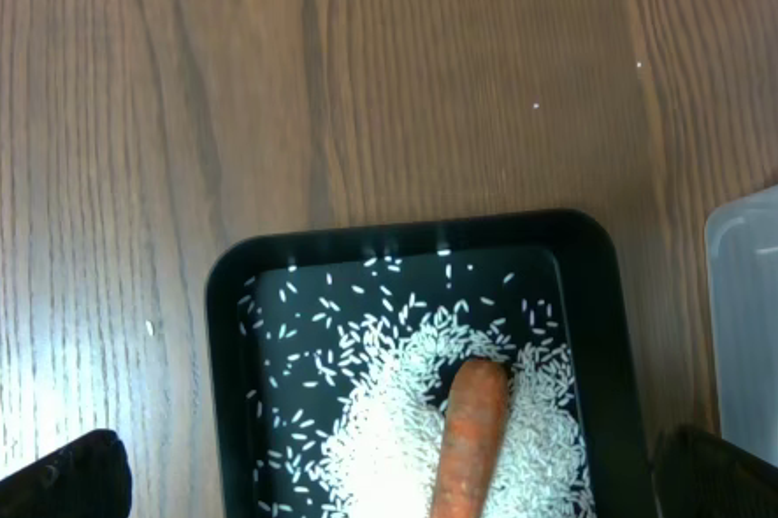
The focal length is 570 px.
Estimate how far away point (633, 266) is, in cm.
31.4
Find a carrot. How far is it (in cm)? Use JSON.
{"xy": [480, 387], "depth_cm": 26.4}
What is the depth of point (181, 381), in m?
0.27
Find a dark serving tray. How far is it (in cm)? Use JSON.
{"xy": [550, 246], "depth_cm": 29.9}
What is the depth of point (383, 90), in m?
0.30
